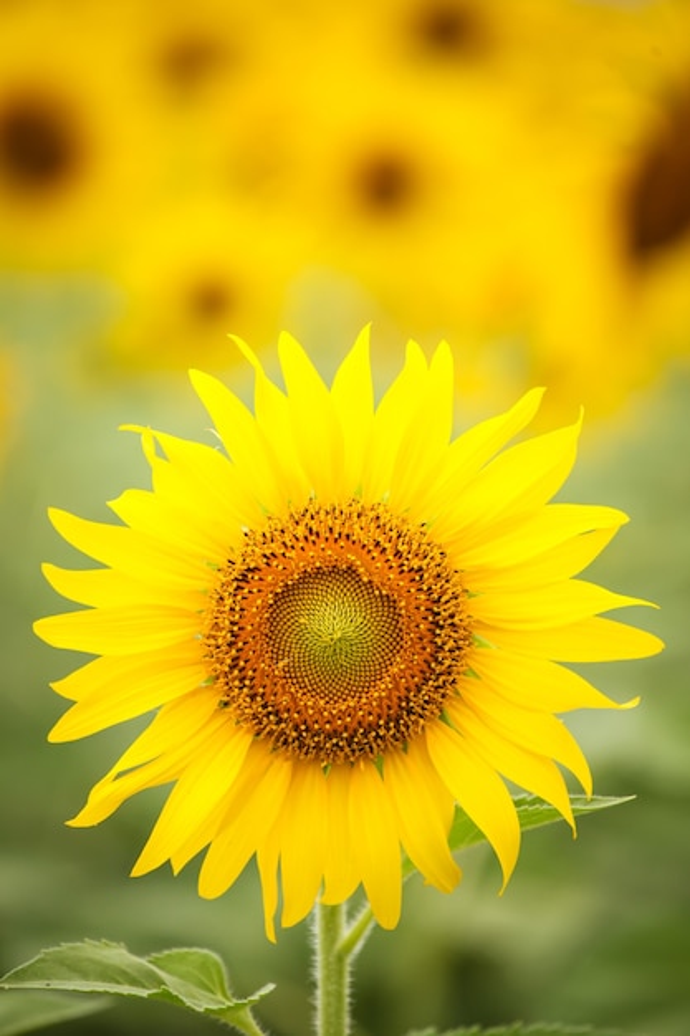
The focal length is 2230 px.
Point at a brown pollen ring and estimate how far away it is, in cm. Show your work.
Pixel: (336, 633)
Edges: (217, 689), (455, 573)
Size in the image = √((455 - 217)² + (689 - 573)²) = 265 px
Real size ≈ 7.1 cm
Depth = focal length · real size / size in the image = 2230 · 7.1 / 265 = 59.7 cm
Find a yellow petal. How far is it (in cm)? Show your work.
Pixel: (543, 606)
Edges: (472, 614), (646, 601)
Size in the image = √((646 - 472)² + (614 - 601)²) = 174 px
Real size ≈ 4.5 cm
Depth = focal length · real size / size in the image = 2230 · 4.5 / 174 = 57.7 cm
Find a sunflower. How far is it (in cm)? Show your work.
Pixel: (340, 631)
Edges: (76, 824), (578, 432)
Size in the image = √((578 - 76)² + (824 - 432)²) = 637 px
Real size ≈ 16.6 cm
Depth = focal length · real size / size in the image = 2230 · 16.6 / 637 = 58.1 cm
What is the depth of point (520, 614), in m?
0.576
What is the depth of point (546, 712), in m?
0.565
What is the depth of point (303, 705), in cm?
59.2
